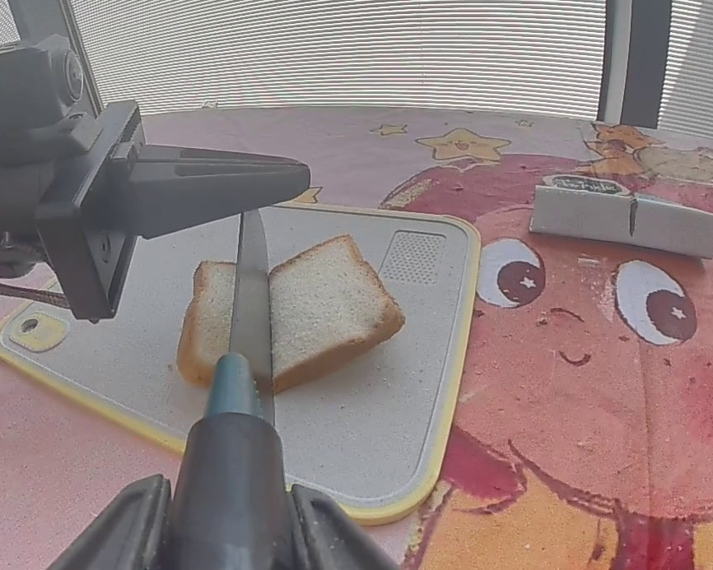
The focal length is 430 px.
How far is the surface at (243, 130) from where the picture was taken?
a. 18.6 in
b. 37.3 in

a

distance camera the surface at (244, 16)
a. 24.7 in
b. 34.8 in

b

Work out how far the surface at (203, 256) is from the surface at (214, 0).
a. 36.8 in
b. 16.9 in

a

Work out how far the surface at (386, 481) is from the camera's viewpoint.
a. 12.0 in
b. 5.8 in

b

Depth of the surface at (592, 405) from the viewer?
a. 14.8 in
b. 10.1 in
c. 4.7 in
d. 6.8 in

d

Give the depth of the surface at (214, 0) relative to the camera.
a. 34.3 in
b. 19.6 in
c. 11.2 in

a

So how far is the surface at (592, 405) from the surface at (243, 130)?
a. 8.7 in
b. 17.4 in

b

From the camera's point of view, which is nearer: the surface at (203, 256) or the surface at (44, 502)?
a. the surface at (203, 256)
b. the surface at (44, 502)

b

